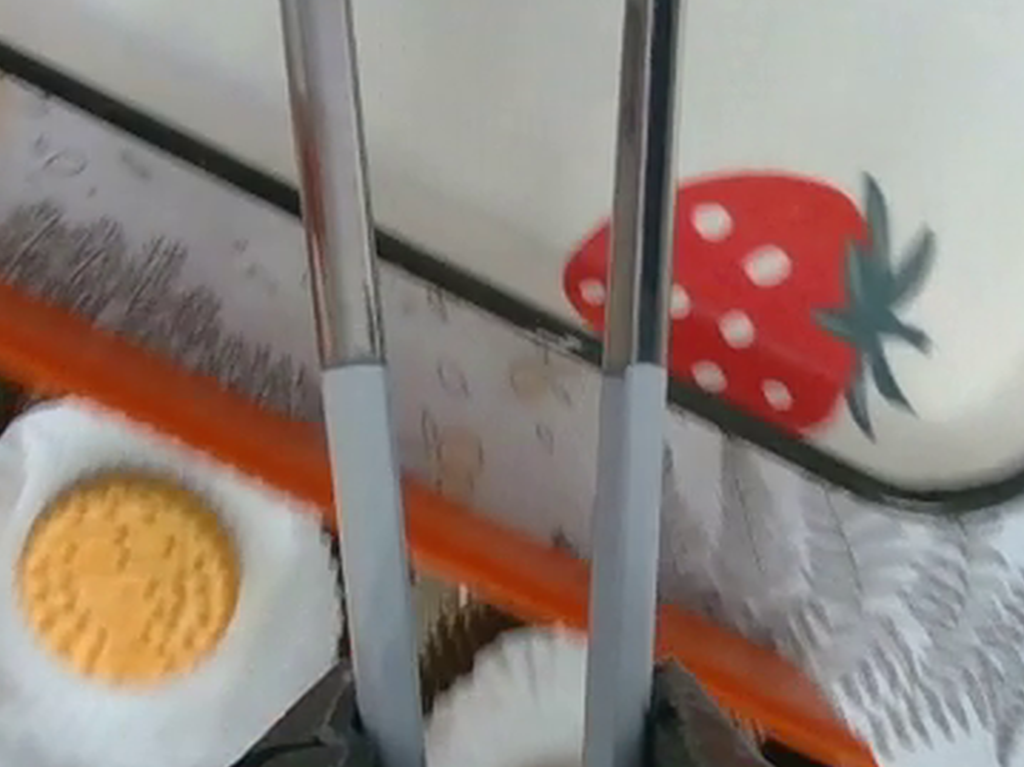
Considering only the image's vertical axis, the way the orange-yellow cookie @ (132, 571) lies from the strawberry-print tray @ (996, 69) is down.
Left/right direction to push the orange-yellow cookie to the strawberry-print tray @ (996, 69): right.
